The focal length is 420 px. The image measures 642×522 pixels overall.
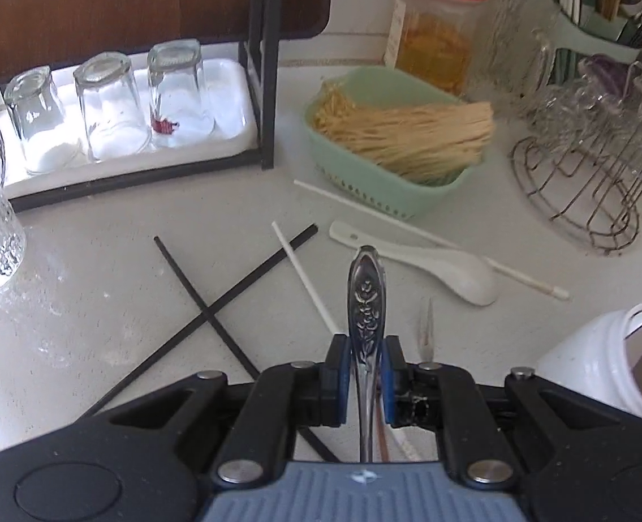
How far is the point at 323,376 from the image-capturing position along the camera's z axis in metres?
0.103

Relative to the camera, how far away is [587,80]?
1.005 ft

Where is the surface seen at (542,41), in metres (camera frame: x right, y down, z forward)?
(0.221, -0.226, 0.349)

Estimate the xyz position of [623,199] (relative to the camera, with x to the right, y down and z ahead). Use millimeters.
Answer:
(346, -70, 394)

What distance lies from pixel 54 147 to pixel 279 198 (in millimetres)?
230

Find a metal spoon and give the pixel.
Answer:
(365, 299)

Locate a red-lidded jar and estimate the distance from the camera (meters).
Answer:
(441, 27), 0.359 meters

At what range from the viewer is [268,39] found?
26.4 cm

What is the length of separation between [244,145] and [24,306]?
22.8 centimetres

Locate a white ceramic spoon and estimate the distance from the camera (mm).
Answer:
(441, 270), 305 mm

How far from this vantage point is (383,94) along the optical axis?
375 millimetres

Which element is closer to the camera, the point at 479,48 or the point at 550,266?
the point at 550,266

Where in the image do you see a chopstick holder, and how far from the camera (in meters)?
[593,21], 0.380 meters

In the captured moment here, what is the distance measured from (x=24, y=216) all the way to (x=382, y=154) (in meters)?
0.318

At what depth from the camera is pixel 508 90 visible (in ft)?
1.405

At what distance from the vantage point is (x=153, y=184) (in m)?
0.344

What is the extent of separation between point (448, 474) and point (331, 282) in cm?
24.9

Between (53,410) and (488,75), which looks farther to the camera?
(488,75)

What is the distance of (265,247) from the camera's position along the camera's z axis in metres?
0.318

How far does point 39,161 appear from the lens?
329 millimetres

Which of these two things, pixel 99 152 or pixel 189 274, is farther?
pixel 99 152
